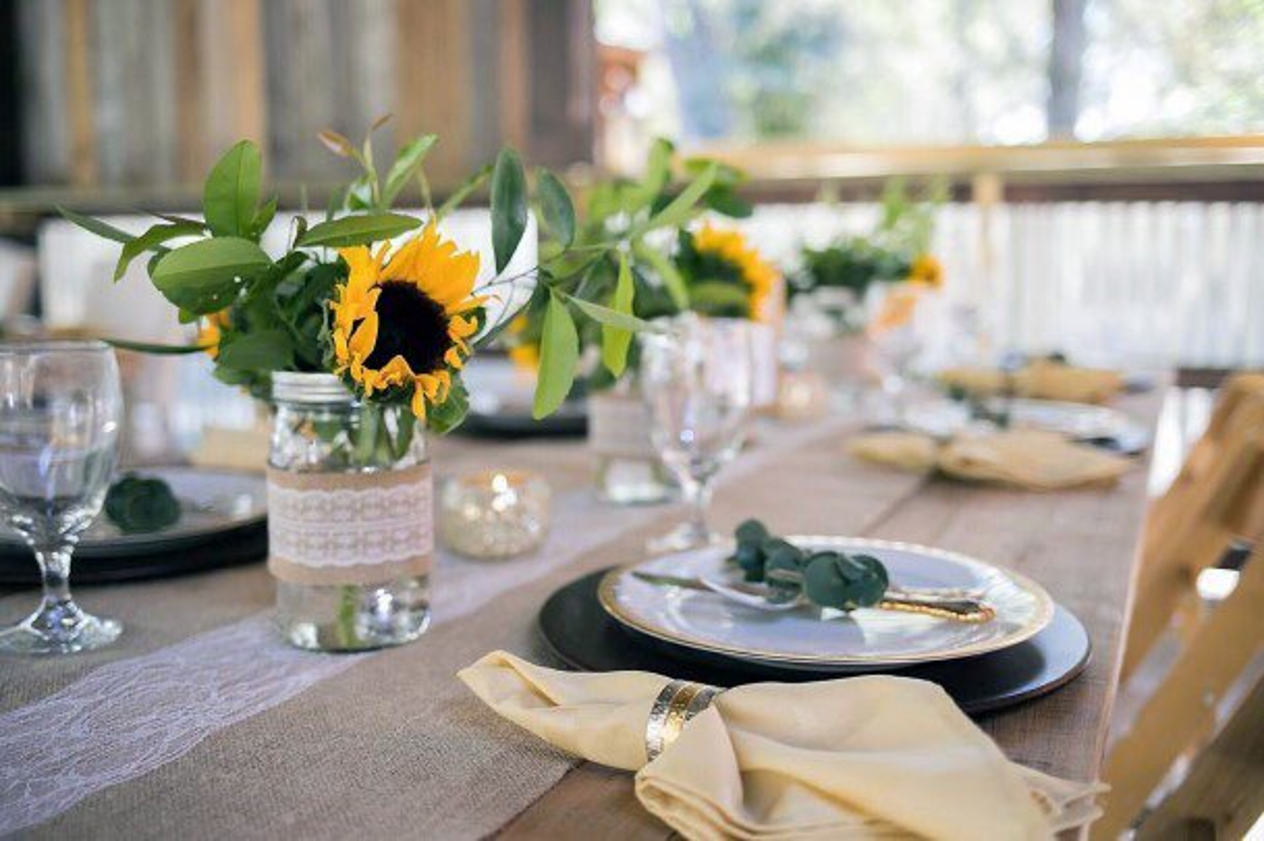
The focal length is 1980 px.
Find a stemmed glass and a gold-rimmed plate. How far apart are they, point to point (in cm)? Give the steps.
Stemmed glass: at (696, 410), depth ≈ 147.8 cm
Gold-rimmed plate: at (835, 632), depth ≈ 115.4 cm
Offset across the image ≈ 14.9 cm
Depth offset = 147.8 - 115.4 = 32.4 cm
Straight-line distance = √(offset across the image² + depth offset²) = √(14.9² + 32.4²) = 35.7 cm
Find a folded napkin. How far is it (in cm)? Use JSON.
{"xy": [997, 457], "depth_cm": 176.0}
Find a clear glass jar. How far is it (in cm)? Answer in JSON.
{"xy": [347, 518], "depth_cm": 119.1}
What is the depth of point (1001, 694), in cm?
107.3
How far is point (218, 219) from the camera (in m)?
1.17
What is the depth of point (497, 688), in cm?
107.6
